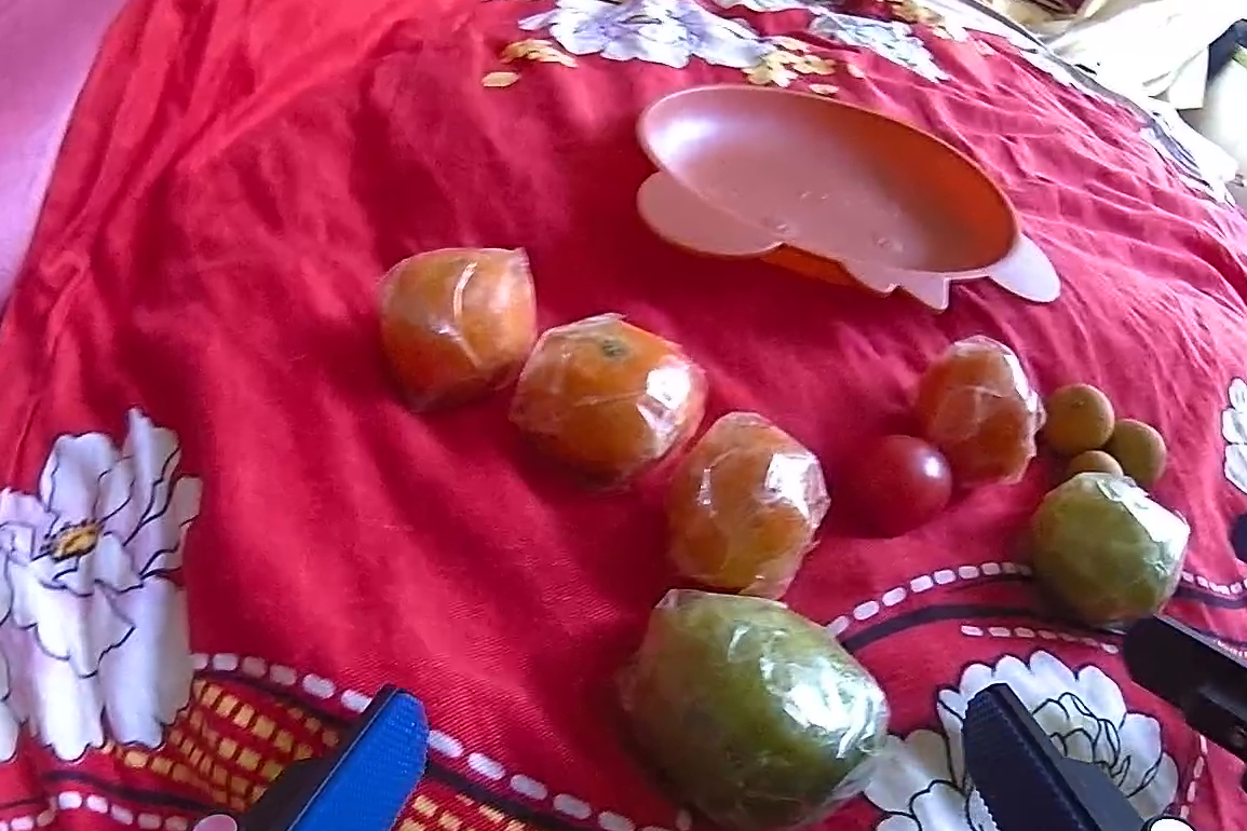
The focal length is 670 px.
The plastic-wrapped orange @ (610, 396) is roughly 0.042 m across.
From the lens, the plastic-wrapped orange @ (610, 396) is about 0.150 m away.
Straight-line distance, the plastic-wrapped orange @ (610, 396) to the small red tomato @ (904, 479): 0.078 m.
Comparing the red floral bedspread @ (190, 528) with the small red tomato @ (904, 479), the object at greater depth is the small red tomato.
